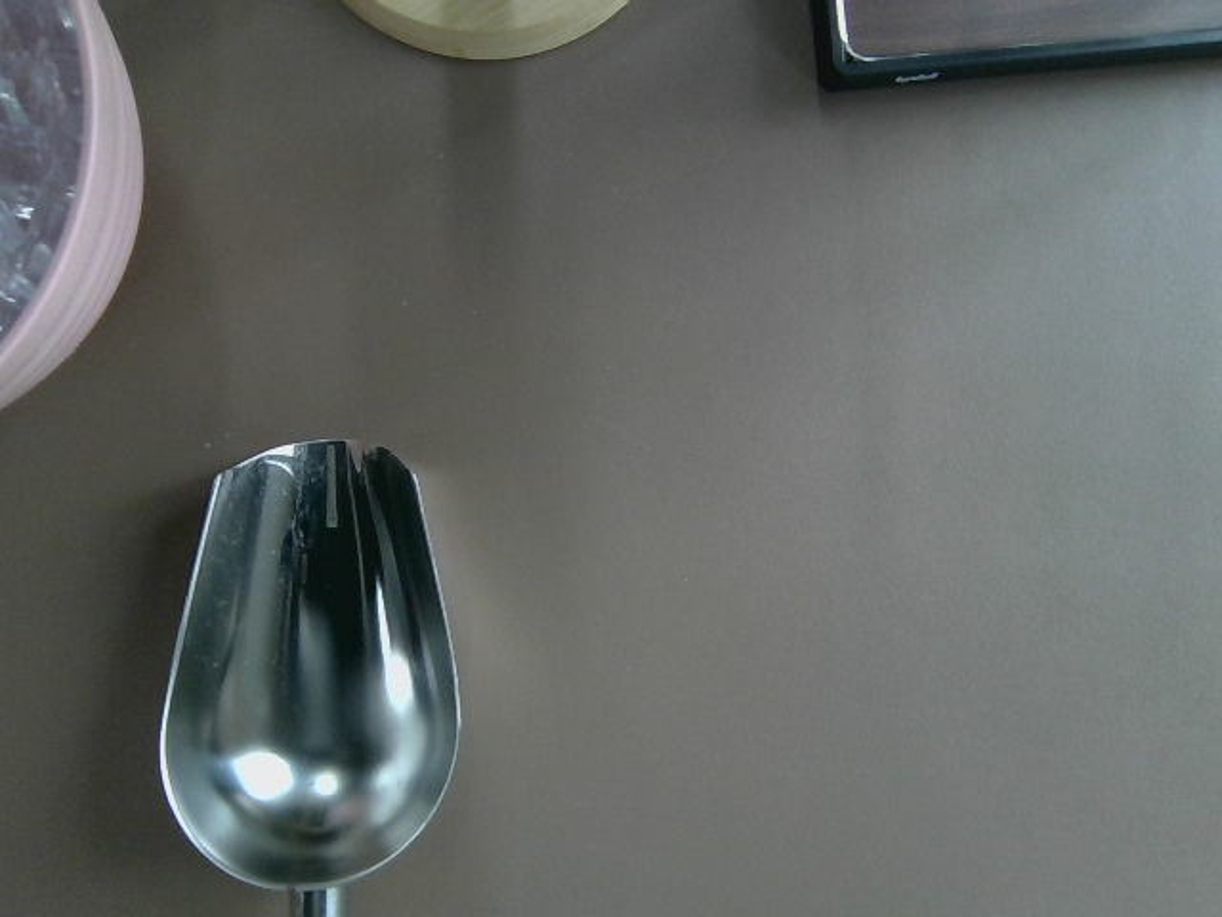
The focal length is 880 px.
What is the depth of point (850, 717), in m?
0.34
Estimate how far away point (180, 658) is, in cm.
29.7
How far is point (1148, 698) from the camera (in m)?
0.35
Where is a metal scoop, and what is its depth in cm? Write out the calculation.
Location: (316, 669)
Edge pixels: (168, 679), (455, 679)
Size in pixels = 455 - 168 = 287 px
Real size ≈ 9.5 cm
Depth = focal length * real size / size in pixels = 880 * 9.5 / 287 = 29.1 cm
